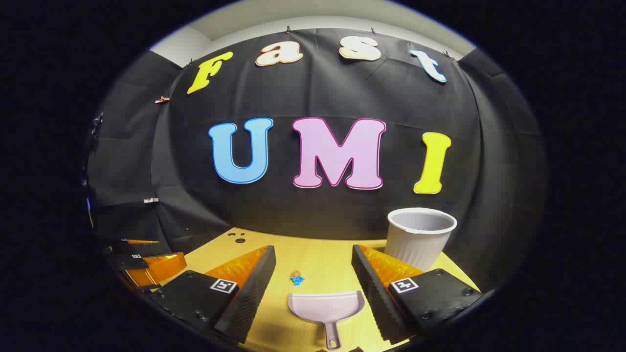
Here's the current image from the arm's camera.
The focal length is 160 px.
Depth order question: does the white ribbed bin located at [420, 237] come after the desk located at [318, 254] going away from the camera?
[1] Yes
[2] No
2

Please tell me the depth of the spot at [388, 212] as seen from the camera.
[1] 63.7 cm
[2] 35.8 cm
1

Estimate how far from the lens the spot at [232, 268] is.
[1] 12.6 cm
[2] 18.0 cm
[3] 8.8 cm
3

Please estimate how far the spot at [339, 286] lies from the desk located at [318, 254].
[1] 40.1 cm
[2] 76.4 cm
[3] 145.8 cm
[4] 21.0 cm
4

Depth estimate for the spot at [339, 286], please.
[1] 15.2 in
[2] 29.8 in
1

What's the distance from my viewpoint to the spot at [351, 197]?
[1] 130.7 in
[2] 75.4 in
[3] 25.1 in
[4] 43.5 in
3

